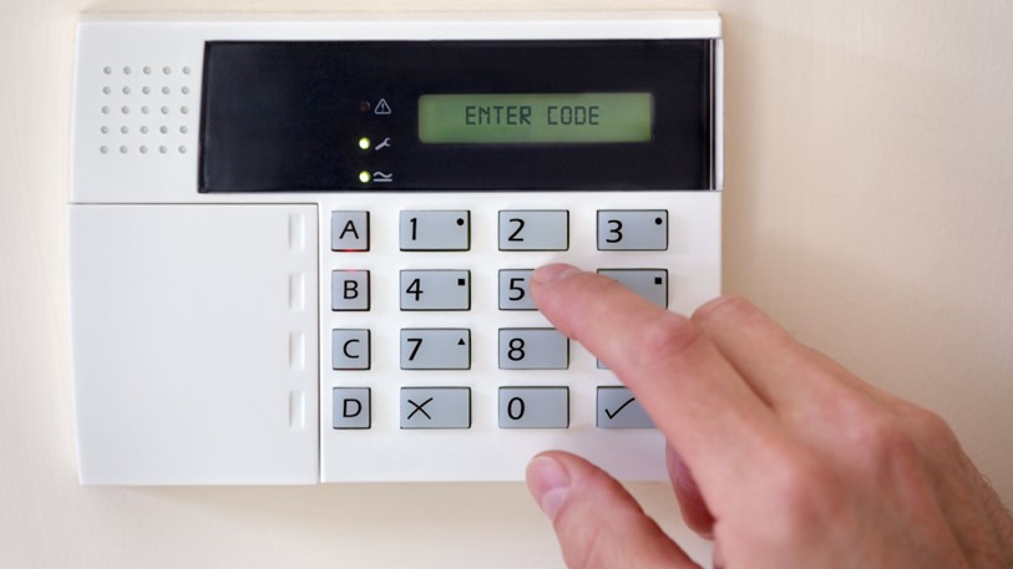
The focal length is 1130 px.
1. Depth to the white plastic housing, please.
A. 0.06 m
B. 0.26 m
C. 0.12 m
B
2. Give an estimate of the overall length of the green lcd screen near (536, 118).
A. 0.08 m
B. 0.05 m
B
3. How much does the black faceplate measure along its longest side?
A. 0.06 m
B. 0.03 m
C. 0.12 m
C
